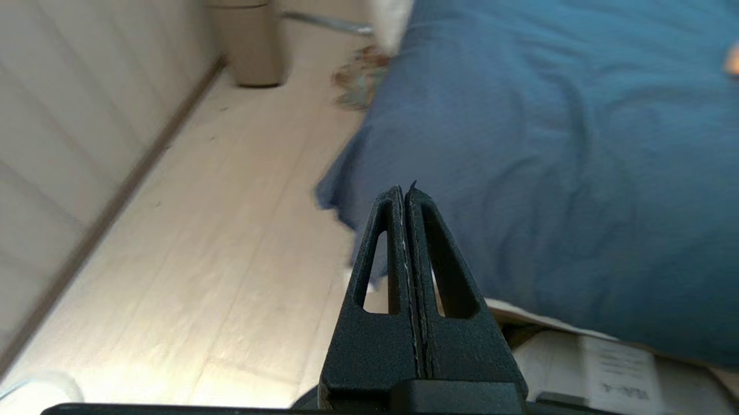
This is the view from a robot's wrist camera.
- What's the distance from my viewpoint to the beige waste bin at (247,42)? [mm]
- About 916 mm.
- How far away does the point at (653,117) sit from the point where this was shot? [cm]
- About 33.5 cm.
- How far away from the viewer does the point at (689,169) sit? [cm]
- About 32.1 cm.
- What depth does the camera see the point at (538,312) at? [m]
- About 0.462 m.
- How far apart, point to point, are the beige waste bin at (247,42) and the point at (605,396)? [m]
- About 1.013 m.
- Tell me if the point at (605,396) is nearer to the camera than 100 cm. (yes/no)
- Yes.
